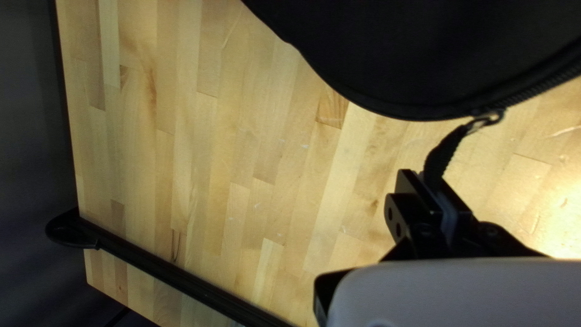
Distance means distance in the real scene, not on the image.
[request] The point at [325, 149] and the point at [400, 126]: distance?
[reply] Looks like 7.5 cm.
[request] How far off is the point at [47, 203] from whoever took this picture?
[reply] Somewhere near 62.7 cm.
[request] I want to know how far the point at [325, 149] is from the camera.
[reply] 32.2 cm from the camera.
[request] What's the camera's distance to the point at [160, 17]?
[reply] About 34.4 cm.
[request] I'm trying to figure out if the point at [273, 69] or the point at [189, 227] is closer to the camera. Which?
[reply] The point at [273, 69].
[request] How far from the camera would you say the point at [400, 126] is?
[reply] Maybe 28.6 cm.
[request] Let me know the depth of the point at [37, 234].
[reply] 62.8 cm, roughly.
